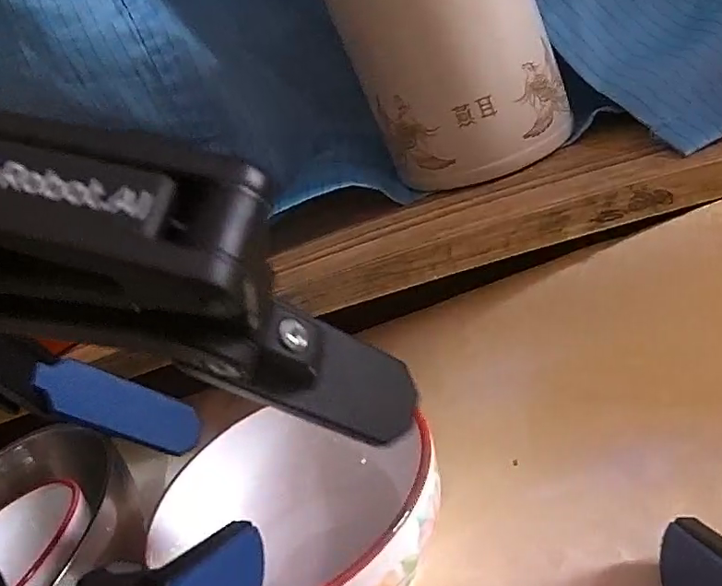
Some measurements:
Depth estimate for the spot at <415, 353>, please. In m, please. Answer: Its depth is about 0.229 m.
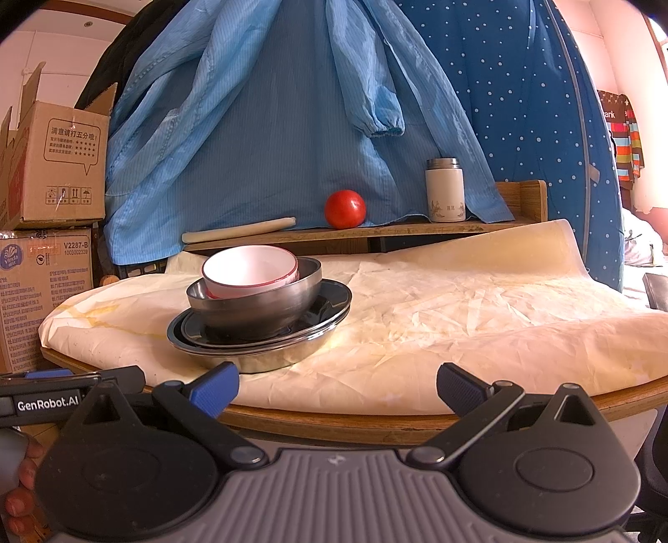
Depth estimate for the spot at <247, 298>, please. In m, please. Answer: Its depth is about 0.228 m.
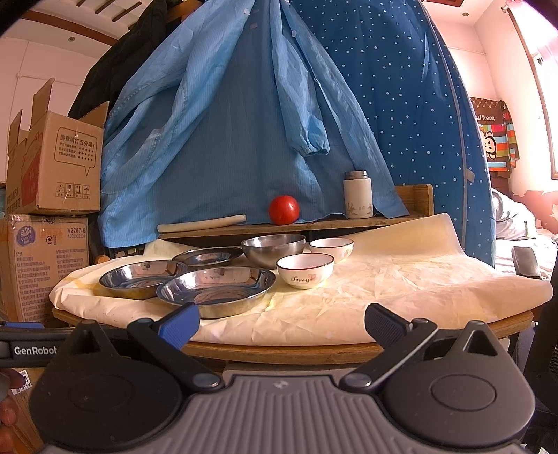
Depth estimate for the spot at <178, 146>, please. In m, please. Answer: Its depth is about 0.574 m.
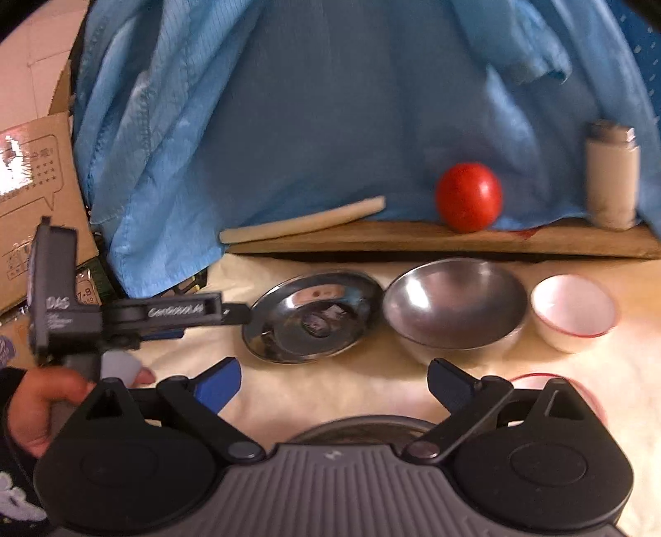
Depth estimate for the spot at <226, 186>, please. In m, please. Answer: Its depth is about 0.401 m.
